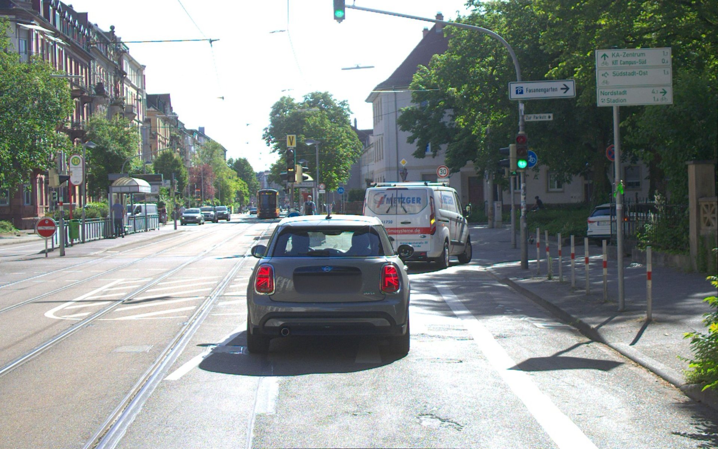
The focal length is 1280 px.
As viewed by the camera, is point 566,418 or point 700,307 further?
point 700,307

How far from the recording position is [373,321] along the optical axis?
1248 centimetres

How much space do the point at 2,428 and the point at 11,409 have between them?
75 centimetres

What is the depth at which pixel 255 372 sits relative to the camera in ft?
38.1

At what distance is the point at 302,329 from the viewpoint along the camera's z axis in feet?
41.1

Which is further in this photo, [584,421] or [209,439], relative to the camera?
[584,421]

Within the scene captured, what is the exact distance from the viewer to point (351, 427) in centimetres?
870

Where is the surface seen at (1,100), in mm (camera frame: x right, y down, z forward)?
(-18669, -6211, 67384)

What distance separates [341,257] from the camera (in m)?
12.6

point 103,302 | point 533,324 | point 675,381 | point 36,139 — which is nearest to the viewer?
point 675,381

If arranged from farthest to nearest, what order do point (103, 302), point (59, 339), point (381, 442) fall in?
point (103, 302) → point (59, 339) → point (381, 442)

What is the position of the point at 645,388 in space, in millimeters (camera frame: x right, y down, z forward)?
(2486, 1442, 11039)

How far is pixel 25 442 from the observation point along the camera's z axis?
8.00 m

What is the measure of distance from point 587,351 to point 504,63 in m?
37.7

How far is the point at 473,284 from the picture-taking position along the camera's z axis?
23894 millimetres

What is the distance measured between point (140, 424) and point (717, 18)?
30657 mm

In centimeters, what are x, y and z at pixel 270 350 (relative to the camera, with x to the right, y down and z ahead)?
(-87, 131, 1296)

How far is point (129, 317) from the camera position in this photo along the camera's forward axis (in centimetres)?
1680

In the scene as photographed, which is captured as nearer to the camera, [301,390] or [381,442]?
[381,442]

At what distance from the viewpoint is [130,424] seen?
8.62 metres

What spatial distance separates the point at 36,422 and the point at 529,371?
497 cm

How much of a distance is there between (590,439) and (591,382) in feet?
9.40

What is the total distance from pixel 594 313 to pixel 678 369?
5.04m
